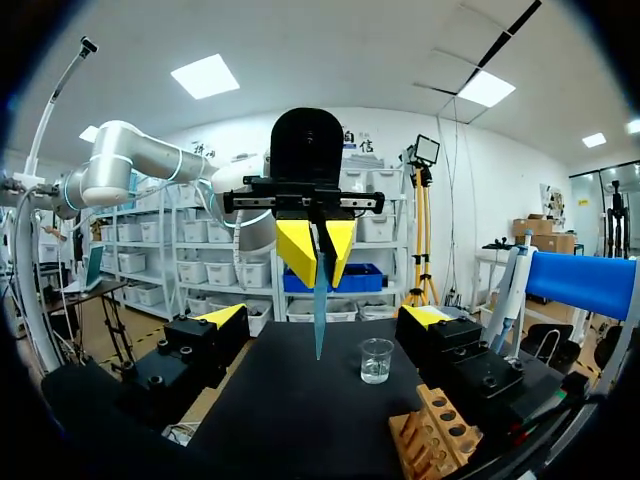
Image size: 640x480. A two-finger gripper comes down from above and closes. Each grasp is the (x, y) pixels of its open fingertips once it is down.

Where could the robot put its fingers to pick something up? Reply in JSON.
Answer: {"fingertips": [[354, 357], [397, 358]]}

